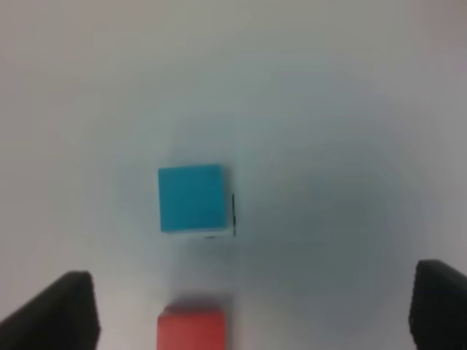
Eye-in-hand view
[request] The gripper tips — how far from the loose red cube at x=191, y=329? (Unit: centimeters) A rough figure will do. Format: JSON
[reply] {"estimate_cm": 15}
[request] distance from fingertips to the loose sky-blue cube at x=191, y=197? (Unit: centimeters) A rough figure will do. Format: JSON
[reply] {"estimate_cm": 15}
